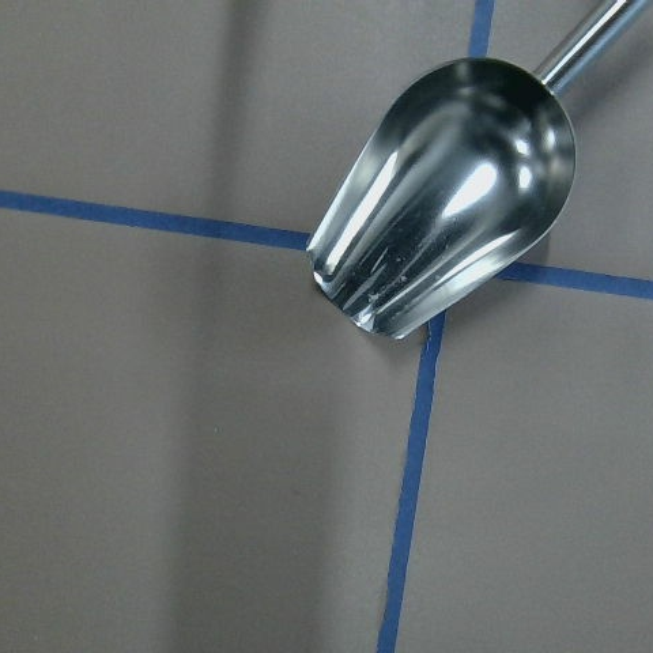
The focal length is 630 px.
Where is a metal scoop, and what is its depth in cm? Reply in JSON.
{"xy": [457, 182], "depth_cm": 31.5}
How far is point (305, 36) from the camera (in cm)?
34.4
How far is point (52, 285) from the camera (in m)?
0.36
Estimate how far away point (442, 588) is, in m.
0.34
